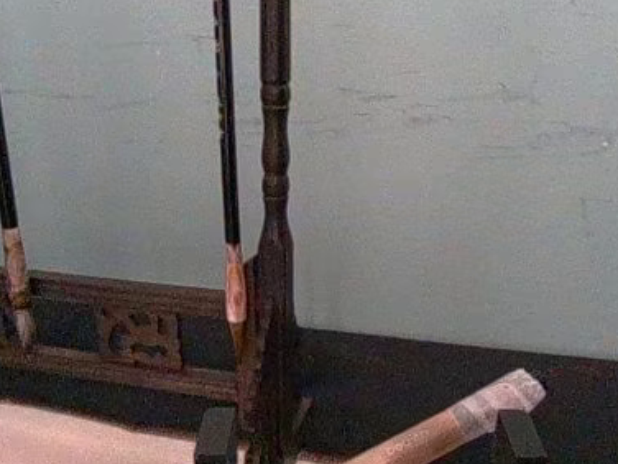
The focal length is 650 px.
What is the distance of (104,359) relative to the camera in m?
0.351

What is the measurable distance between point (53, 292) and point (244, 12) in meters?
0.231

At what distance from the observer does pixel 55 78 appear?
20.09 inches

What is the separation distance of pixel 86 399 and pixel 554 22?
0.377 metres

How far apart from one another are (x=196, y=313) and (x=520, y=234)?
24.1 cm

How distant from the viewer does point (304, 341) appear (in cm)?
49.0

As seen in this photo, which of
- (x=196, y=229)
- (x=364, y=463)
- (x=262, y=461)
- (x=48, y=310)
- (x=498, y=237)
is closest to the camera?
(x=364, y=463)

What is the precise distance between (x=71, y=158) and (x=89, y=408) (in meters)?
0.218

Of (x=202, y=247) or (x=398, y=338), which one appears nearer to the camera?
(x=398, y=338)

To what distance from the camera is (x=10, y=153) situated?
0.546 meters

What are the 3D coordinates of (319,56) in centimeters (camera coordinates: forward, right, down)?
(44.6, 0.8, -12.1)

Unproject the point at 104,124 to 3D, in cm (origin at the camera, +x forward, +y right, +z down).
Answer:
(51.2, -16.0, -8.5)

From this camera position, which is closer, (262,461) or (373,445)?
(262,461)

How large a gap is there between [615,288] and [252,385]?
27.5 cm

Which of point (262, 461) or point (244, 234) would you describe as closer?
point (262, 461)

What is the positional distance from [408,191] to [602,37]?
160 mm

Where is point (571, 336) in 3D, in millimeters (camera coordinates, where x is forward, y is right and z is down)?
(460, 190, 75)

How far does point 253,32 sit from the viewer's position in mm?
453

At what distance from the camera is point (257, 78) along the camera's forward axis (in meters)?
0.464

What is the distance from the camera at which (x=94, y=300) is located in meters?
0.340

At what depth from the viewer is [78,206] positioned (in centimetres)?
54.4

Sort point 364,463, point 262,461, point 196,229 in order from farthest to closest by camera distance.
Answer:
point 196,229
point 262,461
point 364,463

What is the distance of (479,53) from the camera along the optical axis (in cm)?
41.6
